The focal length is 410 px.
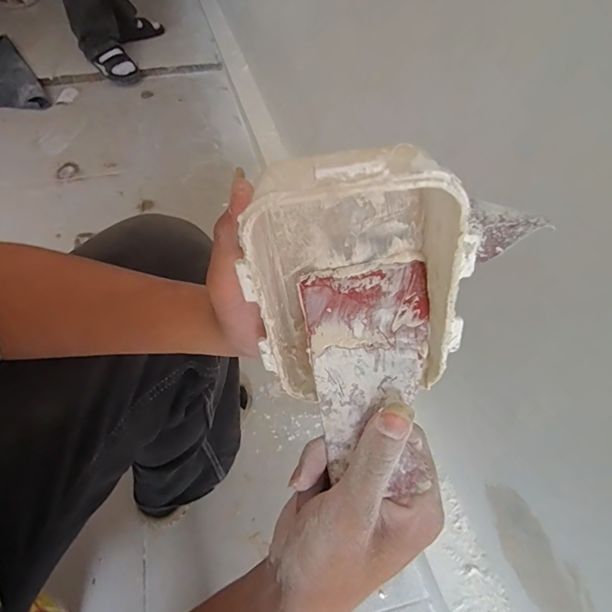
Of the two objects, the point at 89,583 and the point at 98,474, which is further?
the point at 89,583

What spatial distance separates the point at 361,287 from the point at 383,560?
143 mm

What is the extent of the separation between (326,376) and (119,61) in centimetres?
174.9

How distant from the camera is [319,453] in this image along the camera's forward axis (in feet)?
0.764

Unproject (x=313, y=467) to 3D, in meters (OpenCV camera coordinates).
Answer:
(0.004, 0.090, 0.230)

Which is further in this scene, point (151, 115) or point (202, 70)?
point (202, 70)

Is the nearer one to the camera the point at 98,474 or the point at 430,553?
the point at 98,474

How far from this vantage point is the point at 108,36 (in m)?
1.514

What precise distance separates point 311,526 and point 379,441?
0.055 meters

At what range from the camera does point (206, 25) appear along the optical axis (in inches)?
67.02

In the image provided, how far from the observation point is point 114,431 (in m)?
0.367

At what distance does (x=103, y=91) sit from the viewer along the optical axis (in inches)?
60.35

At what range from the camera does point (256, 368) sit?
2.756 feet

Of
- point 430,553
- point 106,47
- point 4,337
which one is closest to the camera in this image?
point 4,337

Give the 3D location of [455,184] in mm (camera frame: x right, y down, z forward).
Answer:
(58, -47, 161)

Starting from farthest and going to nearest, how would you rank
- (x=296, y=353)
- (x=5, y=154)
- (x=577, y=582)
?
(x=5, y=154), (x=577, y=582), (x=296, y=353)

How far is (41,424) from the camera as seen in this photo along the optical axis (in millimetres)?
338

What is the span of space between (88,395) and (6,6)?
249.4 cm

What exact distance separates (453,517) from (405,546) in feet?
1.648

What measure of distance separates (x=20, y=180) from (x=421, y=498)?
4.643 feet

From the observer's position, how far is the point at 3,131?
1384 millimetres

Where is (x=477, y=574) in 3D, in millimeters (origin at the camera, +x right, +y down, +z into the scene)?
(247, 386, 595)

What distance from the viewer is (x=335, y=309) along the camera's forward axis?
23.8cm
